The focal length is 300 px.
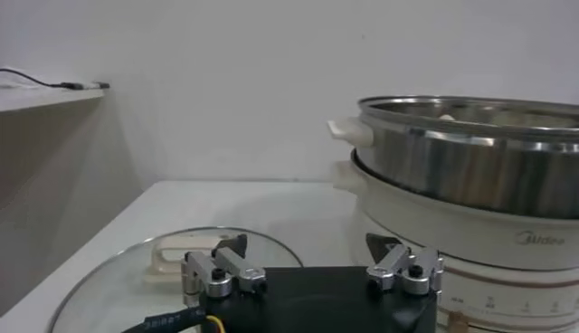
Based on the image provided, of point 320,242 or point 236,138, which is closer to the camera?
point 320,242

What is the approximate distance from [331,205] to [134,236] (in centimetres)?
35.3

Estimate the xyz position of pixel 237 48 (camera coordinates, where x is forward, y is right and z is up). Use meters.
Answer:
(0.613, -0.114, 0.250)

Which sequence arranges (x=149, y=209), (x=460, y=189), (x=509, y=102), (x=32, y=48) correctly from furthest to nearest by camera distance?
(x=32, y=48) > (x=149, y=209) > (x=509, y=102) > (x=460, y=189)

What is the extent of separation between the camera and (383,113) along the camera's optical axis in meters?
0.307

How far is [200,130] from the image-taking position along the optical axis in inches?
26.24

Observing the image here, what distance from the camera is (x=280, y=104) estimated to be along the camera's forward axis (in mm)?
651

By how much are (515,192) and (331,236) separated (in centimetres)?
28.7

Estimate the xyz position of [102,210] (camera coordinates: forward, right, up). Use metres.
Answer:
(0.718, -0.462, -0.100)

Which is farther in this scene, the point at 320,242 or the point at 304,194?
the point at 304,194

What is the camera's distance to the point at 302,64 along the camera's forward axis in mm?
625

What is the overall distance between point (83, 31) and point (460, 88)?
80.0 cm

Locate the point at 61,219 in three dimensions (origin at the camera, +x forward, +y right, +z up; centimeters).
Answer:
(72.1, -56.7, -12.3)

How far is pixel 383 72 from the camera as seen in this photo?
63.2 centimetres

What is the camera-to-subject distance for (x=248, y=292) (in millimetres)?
149

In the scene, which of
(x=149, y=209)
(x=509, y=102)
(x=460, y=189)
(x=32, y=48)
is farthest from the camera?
(x=32, y=48)

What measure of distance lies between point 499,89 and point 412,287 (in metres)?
0.675

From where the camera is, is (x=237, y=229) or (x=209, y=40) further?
(x=209, y=40)

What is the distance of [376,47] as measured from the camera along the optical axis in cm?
61.5

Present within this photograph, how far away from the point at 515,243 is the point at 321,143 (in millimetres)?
458

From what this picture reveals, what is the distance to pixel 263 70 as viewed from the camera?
627 millimetres

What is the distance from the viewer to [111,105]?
0.644m

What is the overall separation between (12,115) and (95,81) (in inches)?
8.00
